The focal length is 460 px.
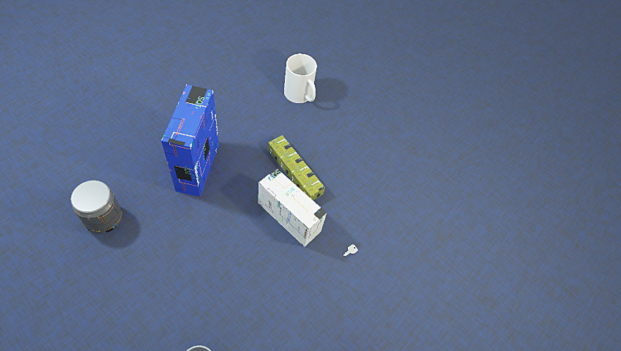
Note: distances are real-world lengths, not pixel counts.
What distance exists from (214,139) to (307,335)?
52.5 cm

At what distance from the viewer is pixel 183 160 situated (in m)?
1.019

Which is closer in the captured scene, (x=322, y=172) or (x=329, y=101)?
(x=322, y=172)

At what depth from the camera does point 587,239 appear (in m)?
1.212

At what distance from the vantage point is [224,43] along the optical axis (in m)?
1.436

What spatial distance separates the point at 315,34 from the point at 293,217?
0.716 meters

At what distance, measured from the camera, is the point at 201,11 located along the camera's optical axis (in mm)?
1499

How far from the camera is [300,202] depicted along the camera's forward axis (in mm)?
1059

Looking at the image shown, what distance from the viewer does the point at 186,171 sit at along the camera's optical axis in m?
1.058

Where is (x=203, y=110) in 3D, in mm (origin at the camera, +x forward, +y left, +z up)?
(1021, 235, 144)

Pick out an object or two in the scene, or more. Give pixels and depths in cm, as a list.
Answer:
- box (291, 207): 105.0 cm
- mug (297, 83): 127.5 cm
- jar (97, 206): 99.4 cm

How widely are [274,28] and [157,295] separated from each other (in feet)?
2.975

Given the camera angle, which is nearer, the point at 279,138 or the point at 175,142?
the point at 175,142

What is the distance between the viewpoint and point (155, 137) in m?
1.231

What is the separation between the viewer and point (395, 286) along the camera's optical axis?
1.089 meters

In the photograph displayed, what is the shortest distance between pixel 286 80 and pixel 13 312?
84.9cm

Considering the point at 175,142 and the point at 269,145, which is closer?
the point at 175,142

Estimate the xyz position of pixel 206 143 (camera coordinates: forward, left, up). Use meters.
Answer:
(1.104, 0.247, 0.076)
